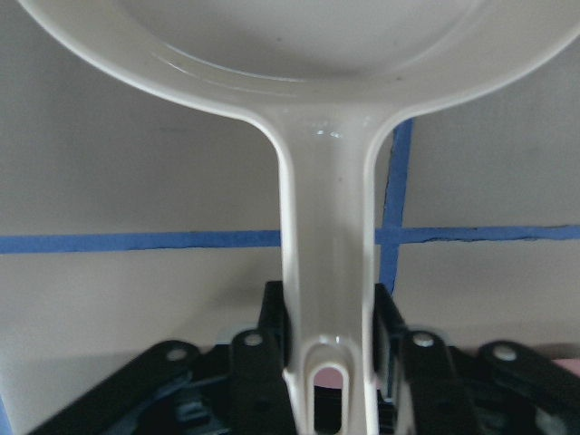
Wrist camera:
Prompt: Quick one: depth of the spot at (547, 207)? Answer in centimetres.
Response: Approximately 23.6 cm.

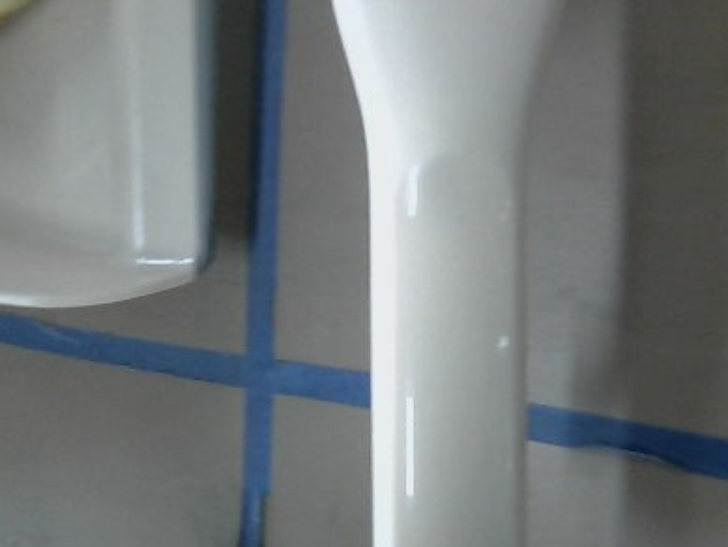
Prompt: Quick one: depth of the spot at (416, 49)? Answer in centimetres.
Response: Approximately 12.8 cm.

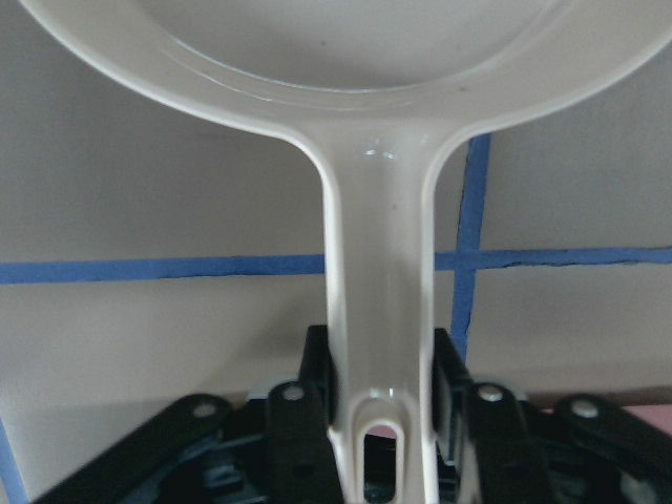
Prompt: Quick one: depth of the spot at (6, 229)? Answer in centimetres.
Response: Approximately 21.1 cm.

